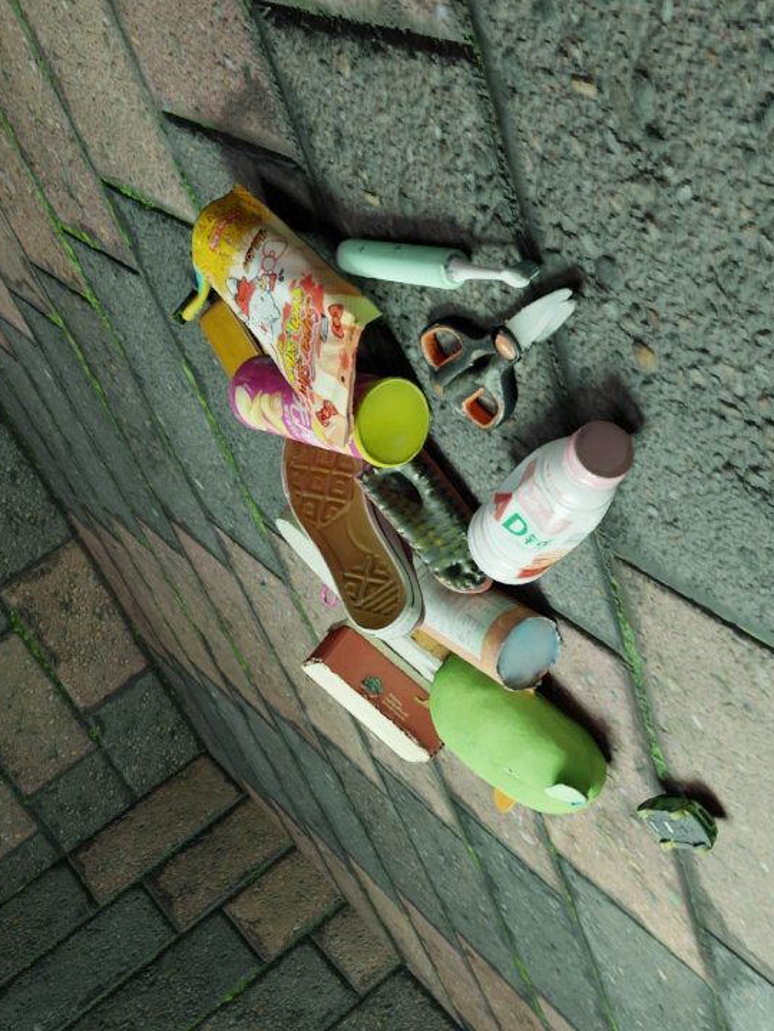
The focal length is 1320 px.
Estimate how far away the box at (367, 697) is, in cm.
141.9
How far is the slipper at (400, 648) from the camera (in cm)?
135.5
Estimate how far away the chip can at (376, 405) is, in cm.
110.9
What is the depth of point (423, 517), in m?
1.075
